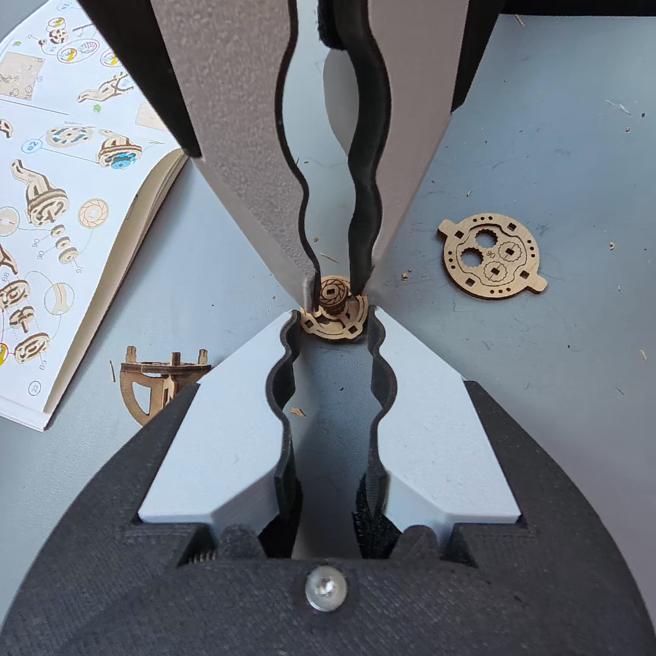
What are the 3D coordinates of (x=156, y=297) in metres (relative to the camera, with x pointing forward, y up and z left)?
(0.169, 0.014, 0.081)

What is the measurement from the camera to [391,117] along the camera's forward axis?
3.54 inches

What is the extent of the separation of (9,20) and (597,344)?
39.3cm

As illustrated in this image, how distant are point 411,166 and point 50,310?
0.17 meters

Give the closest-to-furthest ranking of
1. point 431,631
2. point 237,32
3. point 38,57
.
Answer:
point 431,631, point 237,32, point 38,57

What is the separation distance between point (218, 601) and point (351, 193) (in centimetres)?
16.9

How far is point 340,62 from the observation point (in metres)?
0.11

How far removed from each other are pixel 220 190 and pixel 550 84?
7.73 inches

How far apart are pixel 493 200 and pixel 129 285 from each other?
179 millimetres

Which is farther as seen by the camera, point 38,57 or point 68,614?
point 38,57

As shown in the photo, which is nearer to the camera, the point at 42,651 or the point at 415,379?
the point at 42,651

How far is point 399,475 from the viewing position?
68 mm

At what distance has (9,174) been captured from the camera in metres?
0.18

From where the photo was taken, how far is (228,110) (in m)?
0.08

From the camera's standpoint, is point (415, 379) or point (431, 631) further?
point (415, 379)

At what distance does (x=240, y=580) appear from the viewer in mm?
50

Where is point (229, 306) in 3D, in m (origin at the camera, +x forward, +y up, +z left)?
(0.164, 0.009, 0.045)

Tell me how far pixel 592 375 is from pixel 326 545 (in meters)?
0.12

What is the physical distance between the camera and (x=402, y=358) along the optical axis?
0.336 ft

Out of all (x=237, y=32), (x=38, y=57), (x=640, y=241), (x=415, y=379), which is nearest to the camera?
(x=237, y=32)

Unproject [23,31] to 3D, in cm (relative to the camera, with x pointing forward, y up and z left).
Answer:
(22.7, 17.9, 18.4)

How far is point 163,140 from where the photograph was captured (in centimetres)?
19.5

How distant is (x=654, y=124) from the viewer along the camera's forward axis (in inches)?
6.80
